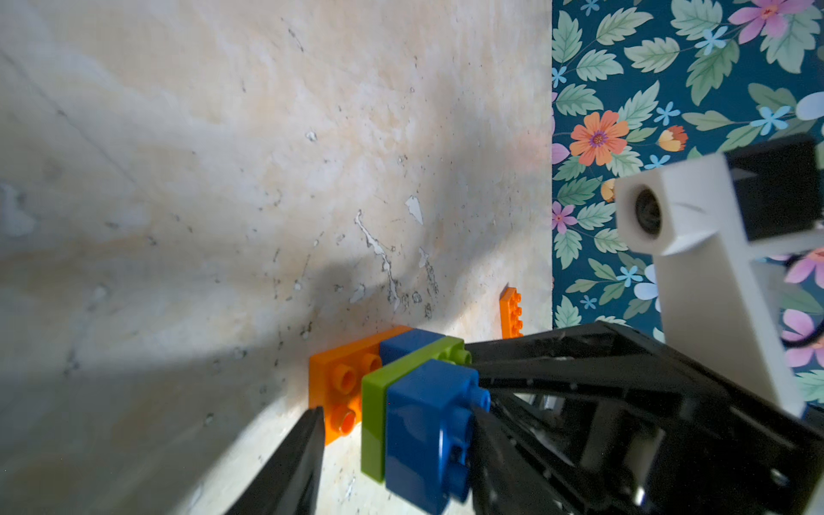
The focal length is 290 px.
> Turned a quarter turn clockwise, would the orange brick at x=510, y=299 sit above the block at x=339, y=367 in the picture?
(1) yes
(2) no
2
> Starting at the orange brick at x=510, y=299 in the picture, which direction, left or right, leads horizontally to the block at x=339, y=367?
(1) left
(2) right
1
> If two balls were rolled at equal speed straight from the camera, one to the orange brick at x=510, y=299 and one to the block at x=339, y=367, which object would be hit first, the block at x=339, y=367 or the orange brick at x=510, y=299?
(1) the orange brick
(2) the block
2
